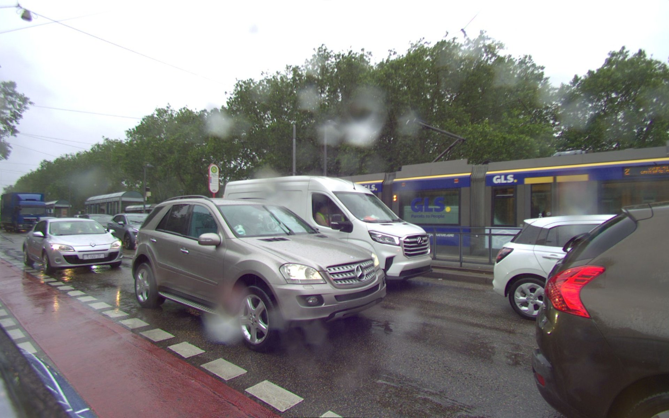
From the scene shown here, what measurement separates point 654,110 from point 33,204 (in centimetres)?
6392

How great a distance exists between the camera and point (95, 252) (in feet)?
30.5

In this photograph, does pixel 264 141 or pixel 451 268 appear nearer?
pixel 451 268

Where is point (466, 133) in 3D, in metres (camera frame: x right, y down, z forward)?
(12.07, -6.35, 30.53)

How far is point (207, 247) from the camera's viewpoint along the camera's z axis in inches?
175

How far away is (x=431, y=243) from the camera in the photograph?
24.3ft

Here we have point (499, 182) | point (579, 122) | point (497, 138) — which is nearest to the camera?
point (499, 182)

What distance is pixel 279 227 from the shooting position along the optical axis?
5.23m

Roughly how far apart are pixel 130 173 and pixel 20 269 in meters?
56.0

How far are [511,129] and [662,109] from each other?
19717mm

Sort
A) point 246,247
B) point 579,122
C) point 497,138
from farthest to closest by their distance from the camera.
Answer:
1. point 579,122
2. point 497,138
3. point 246,247

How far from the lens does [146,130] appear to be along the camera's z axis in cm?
6245

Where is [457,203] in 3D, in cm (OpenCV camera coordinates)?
(430, -13, 1166)

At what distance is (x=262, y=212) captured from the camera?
515cm

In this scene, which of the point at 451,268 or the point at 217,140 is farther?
the point at 217,140

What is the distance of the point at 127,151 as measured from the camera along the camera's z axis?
2351 inches

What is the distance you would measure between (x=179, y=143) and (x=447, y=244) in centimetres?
5083

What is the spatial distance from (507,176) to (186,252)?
31.7 feet

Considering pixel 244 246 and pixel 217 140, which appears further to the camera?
pixel 217 140

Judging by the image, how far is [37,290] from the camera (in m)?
6.92

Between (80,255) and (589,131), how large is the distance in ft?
163

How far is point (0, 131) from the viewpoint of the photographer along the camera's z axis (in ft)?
110

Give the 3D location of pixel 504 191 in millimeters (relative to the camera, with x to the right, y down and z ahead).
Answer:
(5374, -503, 10668)
